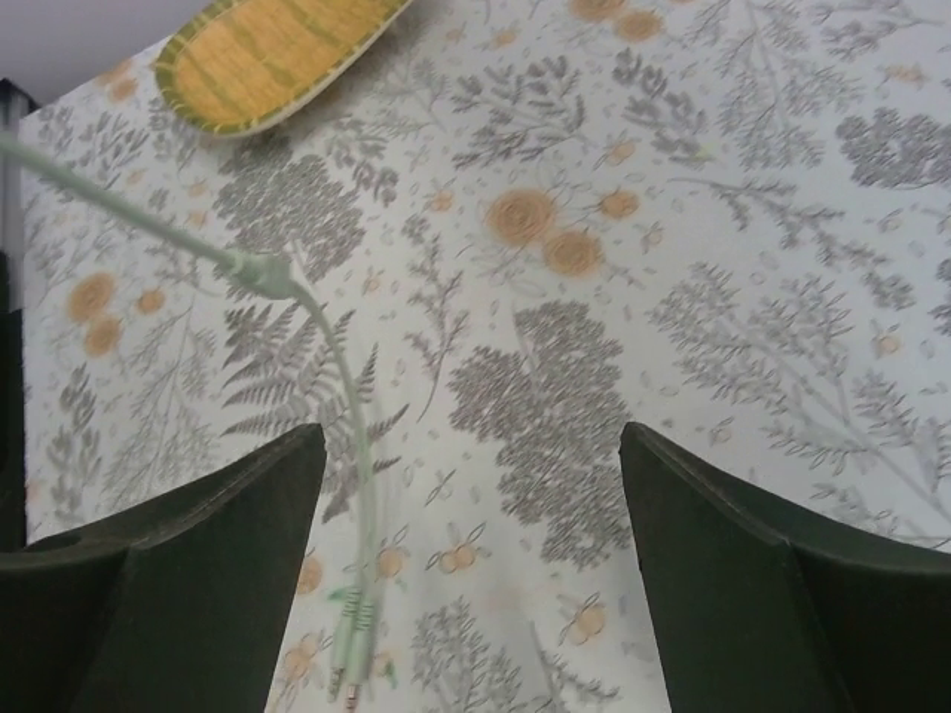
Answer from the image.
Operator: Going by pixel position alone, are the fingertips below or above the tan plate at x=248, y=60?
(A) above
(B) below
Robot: B
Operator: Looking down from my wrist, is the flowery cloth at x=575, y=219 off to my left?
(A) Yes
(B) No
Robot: B
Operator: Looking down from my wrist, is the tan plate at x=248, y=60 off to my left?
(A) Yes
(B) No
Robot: A
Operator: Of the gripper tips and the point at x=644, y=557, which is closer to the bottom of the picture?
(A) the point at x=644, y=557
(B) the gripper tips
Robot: A
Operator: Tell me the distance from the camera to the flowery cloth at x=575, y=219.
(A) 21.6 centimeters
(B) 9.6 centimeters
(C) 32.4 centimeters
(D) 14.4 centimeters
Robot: C
